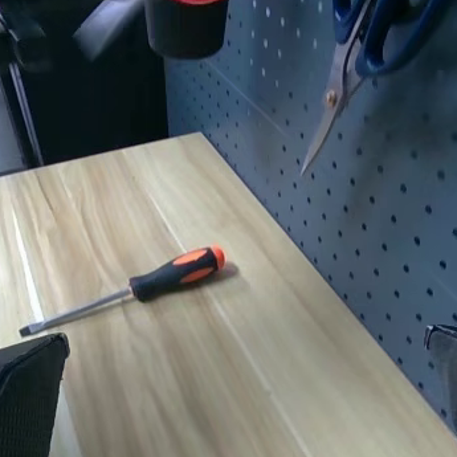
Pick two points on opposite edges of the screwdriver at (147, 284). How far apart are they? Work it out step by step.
Actual size ≈ 18.1 cm
Endpoints: (24, 336), (223, 254)
Apparent size = √((223 − 24)² + (336 − 254)²) = 215 px
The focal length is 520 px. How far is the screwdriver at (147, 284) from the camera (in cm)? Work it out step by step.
Depth = focal length × actual size / apparent size = 520 × 18.1 / 215 = 43.8 cm
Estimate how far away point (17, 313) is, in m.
0.45
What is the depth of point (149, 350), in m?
0.41
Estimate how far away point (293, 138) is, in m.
0.44
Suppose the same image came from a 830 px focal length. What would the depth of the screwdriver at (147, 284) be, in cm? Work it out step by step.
Depth = focal length × actual size / apparent size = 830 × 18.1 / 215 = 69.9 cm
